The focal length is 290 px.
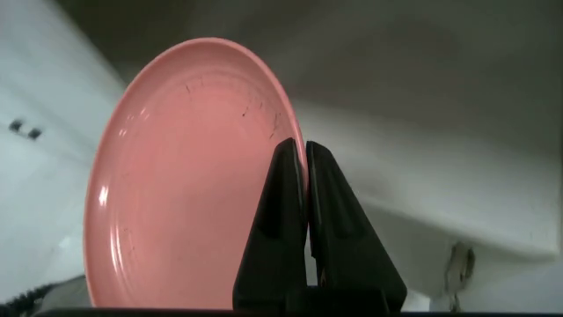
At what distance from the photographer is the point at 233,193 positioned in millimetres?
153

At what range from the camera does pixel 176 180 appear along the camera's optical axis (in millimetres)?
178

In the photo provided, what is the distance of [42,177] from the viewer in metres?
0.941

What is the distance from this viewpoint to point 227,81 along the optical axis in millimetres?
155

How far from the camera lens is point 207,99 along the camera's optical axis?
0.165 m

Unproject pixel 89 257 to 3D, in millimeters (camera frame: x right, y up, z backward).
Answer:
(-124, -65, -183)

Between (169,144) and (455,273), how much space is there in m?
0.401

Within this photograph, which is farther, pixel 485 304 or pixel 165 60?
pixel 485 304

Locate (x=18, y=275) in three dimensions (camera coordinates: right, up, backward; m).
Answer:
(-0.704, -0.317, -0.766)

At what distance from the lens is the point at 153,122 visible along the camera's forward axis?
19.0cm

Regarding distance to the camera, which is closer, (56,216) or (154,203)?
(154,203)

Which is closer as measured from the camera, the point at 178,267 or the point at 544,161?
the point at 178,267

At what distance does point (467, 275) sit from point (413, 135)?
20.5 centimetres

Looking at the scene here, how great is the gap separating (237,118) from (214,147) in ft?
0.076

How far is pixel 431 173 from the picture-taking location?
0.260 m

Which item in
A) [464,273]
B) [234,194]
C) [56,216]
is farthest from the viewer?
[56,216]

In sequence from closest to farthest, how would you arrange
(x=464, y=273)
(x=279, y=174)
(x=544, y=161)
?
(x=279, y=174) < (x=544, y=161) < (x=464, y=273)

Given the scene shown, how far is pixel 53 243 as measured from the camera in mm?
794

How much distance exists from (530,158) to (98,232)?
13.60 inches

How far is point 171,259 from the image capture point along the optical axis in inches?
6.70

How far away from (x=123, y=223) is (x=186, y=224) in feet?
0.178

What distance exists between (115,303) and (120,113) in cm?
12.1

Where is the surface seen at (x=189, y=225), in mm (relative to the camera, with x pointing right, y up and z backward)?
(-54, -40, -168)
